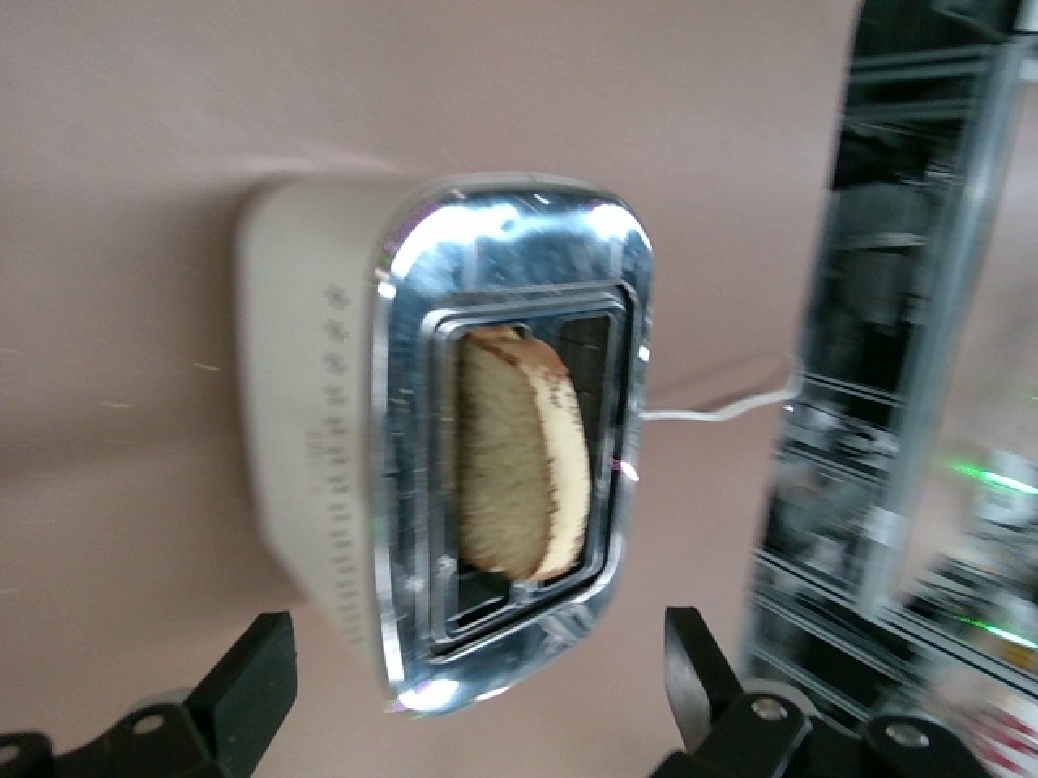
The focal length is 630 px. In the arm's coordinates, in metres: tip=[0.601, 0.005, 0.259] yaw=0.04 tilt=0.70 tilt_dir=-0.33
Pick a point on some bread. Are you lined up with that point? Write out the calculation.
Bread: pixel (518, 454)
Where the gripper would land if lowered straight down: (215, 377)
Error right in the image ≈ 0.061 m
Error up in the image ≈ 0.007 m, ignoring height (the point only appears below the landing spot because of the viewpoint)
Image right, in the arm's axes = (cos(yaw), sin(yaw)) = (cos(0.04), sin(0.04)) = (0.999, 0.040)
Image up, in the arm's axes = (-sin(yaw), cos(yaw)) = (-0.040, 0.999)
Move = error right × image right + error up × image up = 0.061 × (0.999, 0.040) + 0.007 × (-0.040, 0.999) = (0.061, 0.009) m
New position = tip + move = (0.601, 0.005) + (0.061, 0.009) = (0.662, 0.014) m
Length of the move = √(0.061² + 0.009²) = 0.062 m
Lined up (within 0.02 m)? 0.062 ≥ 0.02, so no
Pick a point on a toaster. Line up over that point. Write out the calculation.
Toaster: pixel (351, 485)
Where the gripper would land if lowered straight down: (215, 377)
Error right in the image ≈ 0.011 m
Error up in the image ≈ -0.008 m
Image right, in the arm's axes = (cos(yaw), sin(yaw)) = (cos(0.04), sin(0.04)) = (0.999, 0.040)
Image up, in the arm's axes = (-sin(yaw), cos(yaw)) = (-0.040, 0.999)
Move = error right × image right + error up × image up = 0.011 × (0.999, 0.040) + (-0.008) × (-0.040, 0.999) = (0.011, -0.008) m
New position = tip + move = (0.601, 0.005) + (0.011, -0.008) = (0.612, -0.003) m
Length of the move = √(0.011² + (-0.008)²) = 0.014 m
Lined up to begin with (within 0.02 m)? 0.014 < 0.02, so yes
